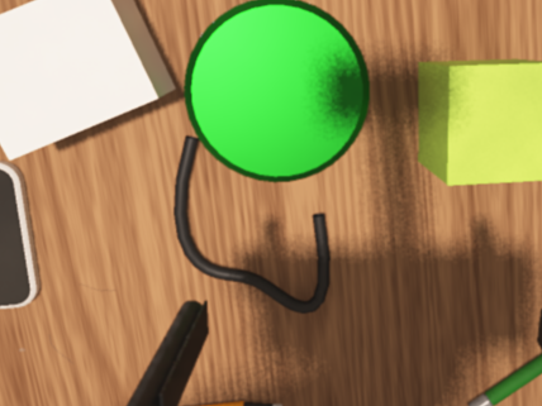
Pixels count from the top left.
How far from the camera would you say the can at (276, 89) is, in centimetres? Leave out the unit.
26.3
What depth does the camera see the spot at (308, 206) at, in centimetres? Leave out the unit.
31.5
How far is the spot at (52, 361) from where the picture was taken, in centimetres? Leave out the unit.
33.7
Estimate depth: the block at (60, 63). (Unit: centimetres) Leave out the unit.
24.6
In the actual world, the block at (60, 63) is how far from the spot at (451, 170), in centimetres? Leave out the unit.
17.1
Estimate how far from the lens the cube at (490, 120) is. (Unit: centimetres) Leave out the unit.
24.9
